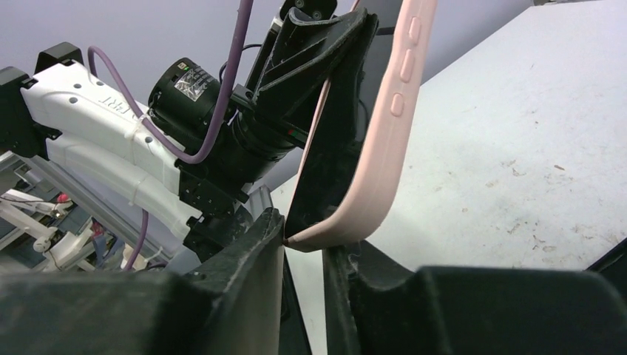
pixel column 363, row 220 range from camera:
8.3 centimetres
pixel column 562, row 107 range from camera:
42.2 centimetres
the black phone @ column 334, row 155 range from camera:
11.6 centimetres
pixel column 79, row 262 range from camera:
120.9 centimetres
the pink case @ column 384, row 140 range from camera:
8.4 centimetres
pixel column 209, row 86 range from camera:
27.1 centimetres
